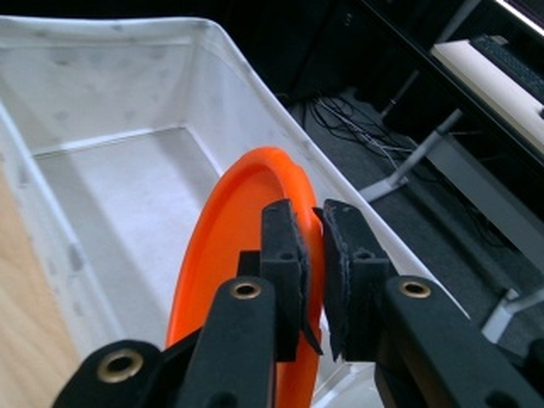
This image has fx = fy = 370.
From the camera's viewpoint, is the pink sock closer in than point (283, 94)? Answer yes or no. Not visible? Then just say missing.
missing
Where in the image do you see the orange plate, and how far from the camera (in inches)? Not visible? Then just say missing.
(235, 230), 8.5 in
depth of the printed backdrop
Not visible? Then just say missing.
missing
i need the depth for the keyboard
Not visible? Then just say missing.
about 47.1 in
